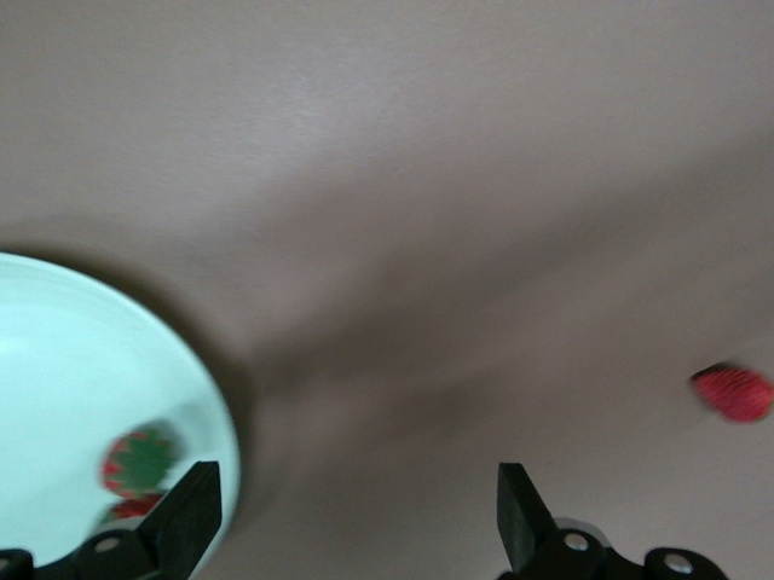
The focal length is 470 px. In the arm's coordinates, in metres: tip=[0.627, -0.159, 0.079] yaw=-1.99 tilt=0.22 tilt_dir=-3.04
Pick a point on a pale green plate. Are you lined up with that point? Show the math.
Pale green plate: at (61, 387)
Spot straight below the gripper: (352, 368)
Offset right in the image ≈ -0.142 m
Offset up in the image ≈ 0.002 m
Image right, in the arm's axes = (cos(yaw), sin(yaw)) = (cos(-1.99), sin(-1.99)) = (-0.407, -0.913)
Image up, in the arm's axes = (-sin(yaw), cos(yaw)) = (0.913, -0.407)
Move = offset right × image right + offset up × image up = -0.142 × (-0.407, -0.913) + 0.002 × (0.913, -0.407) = (0.060, 0.129) m
Target = tip + move = (0.627, -0.159) + (0.060, 0.129) = (0.687, -0.030) m
Distance to move = √(0.060² + 0.129²) = 0.142 m
Lined up (within 0.02 m)? 0.142 ≥ 0.02, so no
